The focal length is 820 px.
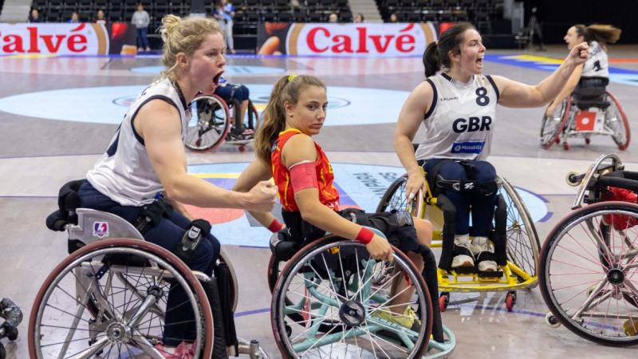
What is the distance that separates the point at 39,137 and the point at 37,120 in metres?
1.26

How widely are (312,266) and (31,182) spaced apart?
4098 mm

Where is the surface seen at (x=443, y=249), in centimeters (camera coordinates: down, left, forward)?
(32, -57, 375)

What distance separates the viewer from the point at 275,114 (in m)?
3.19

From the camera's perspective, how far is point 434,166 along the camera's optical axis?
395 centimetres

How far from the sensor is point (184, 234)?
2889 millimetres

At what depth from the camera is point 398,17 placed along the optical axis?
2478 cm

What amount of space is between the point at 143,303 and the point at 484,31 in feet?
76.9

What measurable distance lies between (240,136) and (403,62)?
1198cm

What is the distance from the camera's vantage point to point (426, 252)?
307 cm

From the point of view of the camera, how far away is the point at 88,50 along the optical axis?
20922 mm

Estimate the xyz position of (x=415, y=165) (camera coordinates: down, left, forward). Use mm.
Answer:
(-67, -459, 3902)

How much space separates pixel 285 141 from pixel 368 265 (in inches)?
21.9

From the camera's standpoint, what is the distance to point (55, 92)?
41.5 ft

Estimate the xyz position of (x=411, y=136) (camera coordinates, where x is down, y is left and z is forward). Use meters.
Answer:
(-0.21, -0.46, 4.04)

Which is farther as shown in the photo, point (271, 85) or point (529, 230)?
point (271, 85)

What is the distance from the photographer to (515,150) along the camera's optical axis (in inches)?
321

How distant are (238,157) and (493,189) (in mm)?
4275

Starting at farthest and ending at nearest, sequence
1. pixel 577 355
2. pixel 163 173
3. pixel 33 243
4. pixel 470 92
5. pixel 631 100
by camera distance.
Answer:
pixel 631 100 > pixel 33 243 > pixel 470 92 > pixel 577 355 > pixel 163 173

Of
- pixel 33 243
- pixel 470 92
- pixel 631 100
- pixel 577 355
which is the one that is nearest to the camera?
pixel 577 355

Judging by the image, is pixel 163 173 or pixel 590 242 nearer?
pixel 163 173

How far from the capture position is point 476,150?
13.3 feet

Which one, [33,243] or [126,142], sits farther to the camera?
[33,243]
